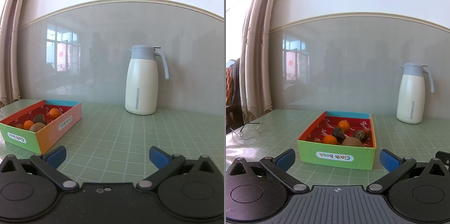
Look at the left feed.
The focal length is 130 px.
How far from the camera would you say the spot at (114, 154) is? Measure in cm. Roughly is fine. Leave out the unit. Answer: 27
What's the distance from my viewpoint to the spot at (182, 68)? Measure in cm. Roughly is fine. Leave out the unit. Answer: 50
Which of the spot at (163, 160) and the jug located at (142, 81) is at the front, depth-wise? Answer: spot at (163, 160)
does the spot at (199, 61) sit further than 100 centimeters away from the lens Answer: No
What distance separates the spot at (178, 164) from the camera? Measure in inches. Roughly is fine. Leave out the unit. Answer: 3
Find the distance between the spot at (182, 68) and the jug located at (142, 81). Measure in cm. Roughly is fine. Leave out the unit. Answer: 23
